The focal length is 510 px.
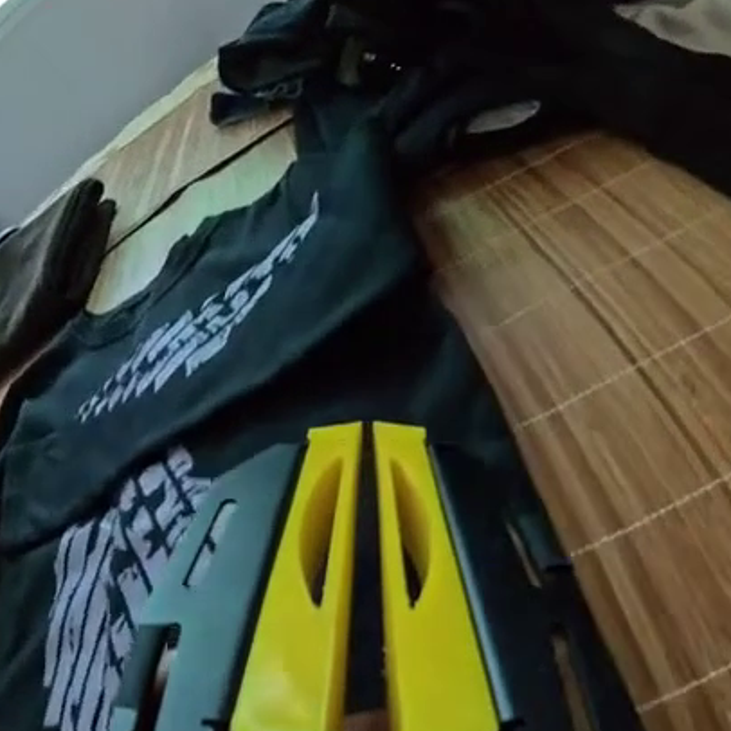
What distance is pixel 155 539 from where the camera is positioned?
0.30 m

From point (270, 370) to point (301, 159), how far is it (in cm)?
27.2

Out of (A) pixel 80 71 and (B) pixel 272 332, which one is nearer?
(B) pixel 272 332

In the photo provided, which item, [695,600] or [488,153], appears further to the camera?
[488,153]

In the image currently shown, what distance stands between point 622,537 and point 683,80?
0.34 m

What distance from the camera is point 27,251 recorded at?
31.13 inches

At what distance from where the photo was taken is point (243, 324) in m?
0.40

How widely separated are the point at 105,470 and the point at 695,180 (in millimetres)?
498

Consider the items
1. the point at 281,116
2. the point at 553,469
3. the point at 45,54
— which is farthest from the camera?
the point at 45,54

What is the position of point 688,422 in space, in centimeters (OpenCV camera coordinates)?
(15.5, 2.2, 21.2)

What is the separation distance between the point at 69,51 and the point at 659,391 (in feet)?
8.15

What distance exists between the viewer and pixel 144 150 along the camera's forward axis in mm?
1072

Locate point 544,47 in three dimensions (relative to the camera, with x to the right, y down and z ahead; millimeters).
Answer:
(143, -269, 368)

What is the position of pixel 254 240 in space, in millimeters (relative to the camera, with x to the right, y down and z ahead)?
(-109, -125, 492)

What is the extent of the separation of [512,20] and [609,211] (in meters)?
0.20

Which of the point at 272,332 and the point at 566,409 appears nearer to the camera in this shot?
the point at 566,409

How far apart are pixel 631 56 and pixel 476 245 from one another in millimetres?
205

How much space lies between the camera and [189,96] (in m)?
1.20

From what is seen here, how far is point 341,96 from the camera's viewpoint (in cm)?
60.2

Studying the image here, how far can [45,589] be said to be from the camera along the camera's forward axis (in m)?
0.35

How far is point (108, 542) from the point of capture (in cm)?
33.3

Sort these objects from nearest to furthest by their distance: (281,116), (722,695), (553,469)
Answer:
1. (722,695)
2. (553,469)
3. (281,116)

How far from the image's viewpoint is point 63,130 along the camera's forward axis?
195.1cm
